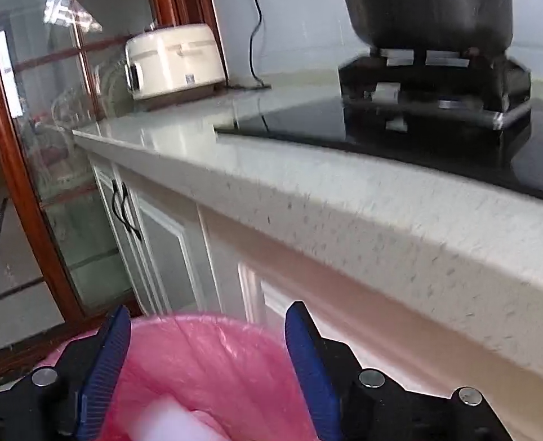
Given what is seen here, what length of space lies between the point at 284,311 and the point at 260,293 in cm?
4.0

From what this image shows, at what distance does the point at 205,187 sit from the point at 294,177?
0.10 metres

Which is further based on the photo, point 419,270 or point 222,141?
point 222,141

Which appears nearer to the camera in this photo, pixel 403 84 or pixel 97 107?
pixel 403 84

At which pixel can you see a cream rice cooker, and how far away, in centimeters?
(177, 59), 85.4 centimeters

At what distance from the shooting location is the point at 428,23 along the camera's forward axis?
29.2cm

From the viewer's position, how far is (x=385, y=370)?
9.04 inches

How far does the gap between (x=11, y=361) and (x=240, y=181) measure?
1472 mm

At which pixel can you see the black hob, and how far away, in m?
(374,129), 0.278 m

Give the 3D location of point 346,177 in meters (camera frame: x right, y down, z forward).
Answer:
(0.044, -0.025, 0.201)

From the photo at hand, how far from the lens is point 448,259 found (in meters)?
0.13

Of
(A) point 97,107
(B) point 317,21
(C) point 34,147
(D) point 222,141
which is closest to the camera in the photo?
(D) point 222,141

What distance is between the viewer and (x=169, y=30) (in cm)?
83.7

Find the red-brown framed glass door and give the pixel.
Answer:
(2, 79)

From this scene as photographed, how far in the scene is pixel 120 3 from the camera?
40.00 inches

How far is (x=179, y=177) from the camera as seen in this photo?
1.051ft

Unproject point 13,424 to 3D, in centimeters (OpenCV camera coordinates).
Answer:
(-5.3, 4.5, 4.9)

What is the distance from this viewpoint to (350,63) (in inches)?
15.41

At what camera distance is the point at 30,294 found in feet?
5.04

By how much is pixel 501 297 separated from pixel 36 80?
4.215 ft
